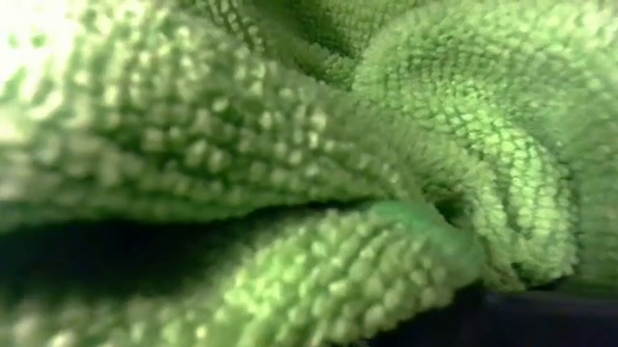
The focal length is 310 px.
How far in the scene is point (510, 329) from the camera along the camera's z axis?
36mm
